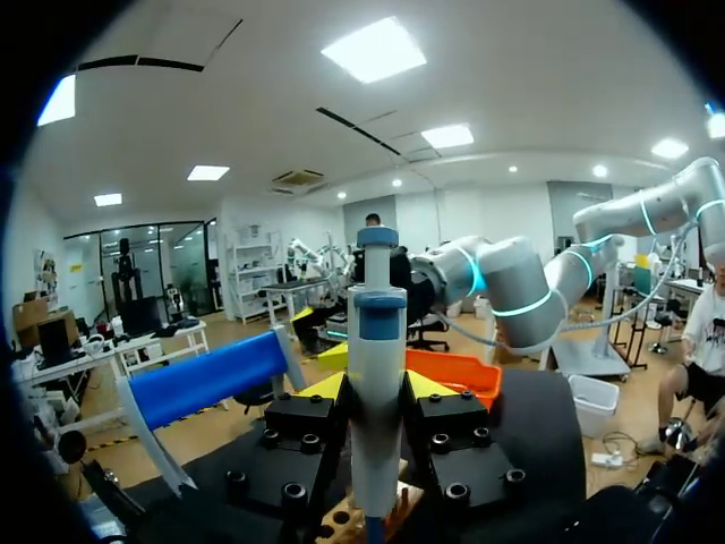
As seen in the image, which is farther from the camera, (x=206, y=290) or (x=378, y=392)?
(x=206, y=290)

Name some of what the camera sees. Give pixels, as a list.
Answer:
- pipette [376, 363]
- rack [346, 526]

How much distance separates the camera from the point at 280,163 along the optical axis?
10.329ft

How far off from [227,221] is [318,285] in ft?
8.509

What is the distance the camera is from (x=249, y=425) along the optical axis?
1378 millimetres

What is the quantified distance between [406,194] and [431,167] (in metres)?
1.923

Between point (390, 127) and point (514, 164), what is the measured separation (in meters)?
2.330

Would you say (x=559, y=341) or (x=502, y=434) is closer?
(x=502, y=434)

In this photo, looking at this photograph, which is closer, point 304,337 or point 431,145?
point 304,337

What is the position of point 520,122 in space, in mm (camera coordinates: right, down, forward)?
(1772, -1937, 2006)

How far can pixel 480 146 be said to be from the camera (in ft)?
9.504

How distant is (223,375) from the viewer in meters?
0.274

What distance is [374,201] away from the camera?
6.016 metres

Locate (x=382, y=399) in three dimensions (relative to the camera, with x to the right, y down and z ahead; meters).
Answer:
(0.004, 0.049, 0.093)

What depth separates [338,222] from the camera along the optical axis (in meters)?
6.651

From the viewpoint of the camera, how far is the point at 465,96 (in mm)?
1703

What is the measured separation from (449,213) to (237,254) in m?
4.543

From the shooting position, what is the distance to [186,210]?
426.0 centimetres
